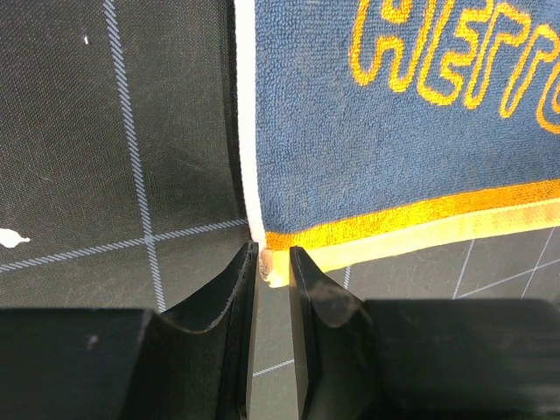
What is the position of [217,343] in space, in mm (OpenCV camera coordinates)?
(-9, 19, 51)

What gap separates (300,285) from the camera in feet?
0.32

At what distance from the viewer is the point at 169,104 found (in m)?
0.12

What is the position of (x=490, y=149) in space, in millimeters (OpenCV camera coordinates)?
(116, -35, 188)

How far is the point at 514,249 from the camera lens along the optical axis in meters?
0.28

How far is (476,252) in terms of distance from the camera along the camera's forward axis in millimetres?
255

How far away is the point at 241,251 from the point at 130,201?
47 millimetres

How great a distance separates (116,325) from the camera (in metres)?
0.03

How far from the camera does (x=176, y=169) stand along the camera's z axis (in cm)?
13.4

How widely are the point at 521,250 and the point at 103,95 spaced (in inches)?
12.58

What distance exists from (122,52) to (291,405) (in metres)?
0.24

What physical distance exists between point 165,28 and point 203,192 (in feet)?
0.20

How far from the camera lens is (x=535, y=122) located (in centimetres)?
19.4

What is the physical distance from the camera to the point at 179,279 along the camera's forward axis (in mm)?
157

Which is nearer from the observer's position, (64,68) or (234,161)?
(64,68)

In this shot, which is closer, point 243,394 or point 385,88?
point 243,394

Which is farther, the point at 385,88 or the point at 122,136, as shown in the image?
the point at 385,88

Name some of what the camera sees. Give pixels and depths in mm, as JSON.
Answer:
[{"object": "towel", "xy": [384, 149], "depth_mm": 163}]
